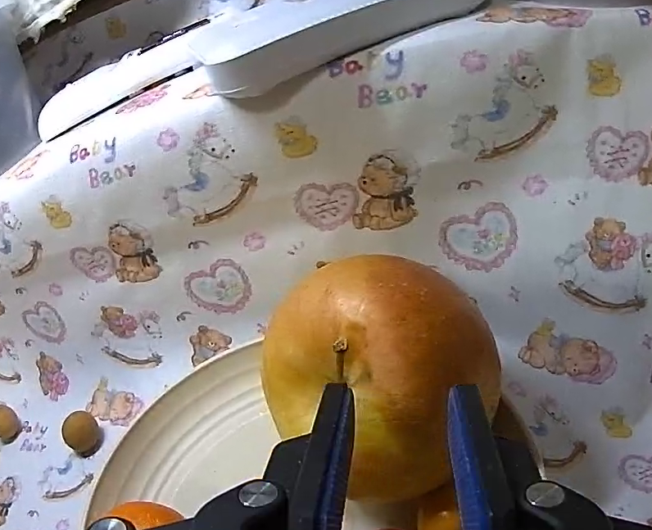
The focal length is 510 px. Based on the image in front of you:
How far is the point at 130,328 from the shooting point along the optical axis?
0.920ft

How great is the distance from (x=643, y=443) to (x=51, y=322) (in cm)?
34.4

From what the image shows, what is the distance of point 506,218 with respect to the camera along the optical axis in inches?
8.61

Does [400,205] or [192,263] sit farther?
[192,263]

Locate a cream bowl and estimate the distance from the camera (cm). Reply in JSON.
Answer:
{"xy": [203, 453], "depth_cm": 23.4}

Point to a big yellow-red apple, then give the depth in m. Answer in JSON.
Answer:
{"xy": [379, 372], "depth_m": 0.141}

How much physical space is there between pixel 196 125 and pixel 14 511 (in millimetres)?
253

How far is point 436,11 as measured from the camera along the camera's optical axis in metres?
0.19

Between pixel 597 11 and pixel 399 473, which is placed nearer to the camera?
pixel 399 473

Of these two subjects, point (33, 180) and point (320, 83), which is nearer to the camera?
point (320, 83)

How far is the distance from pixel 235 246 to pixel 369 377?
123mm

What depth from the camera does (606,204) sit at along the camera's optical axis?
0.20 meters

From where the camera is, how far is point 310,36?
178 millimetres

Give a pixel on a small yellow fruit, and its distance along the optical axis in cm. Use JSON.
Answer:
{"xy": [440, 527], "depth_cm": 15.1}

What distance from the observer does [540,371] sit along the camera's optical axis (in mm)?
233

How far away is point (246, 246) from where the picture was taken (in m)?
0.24

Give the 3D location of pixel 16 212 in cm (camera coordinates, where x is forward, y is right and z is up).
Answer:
(23.7, -17.0, 2.8)

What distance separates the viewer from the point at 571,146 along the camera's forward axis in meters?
0.20

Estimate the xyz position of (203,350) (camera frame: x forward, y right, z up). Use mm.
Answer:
(281, -71, -48)

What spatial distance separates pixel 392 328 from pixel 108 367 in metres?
0.23
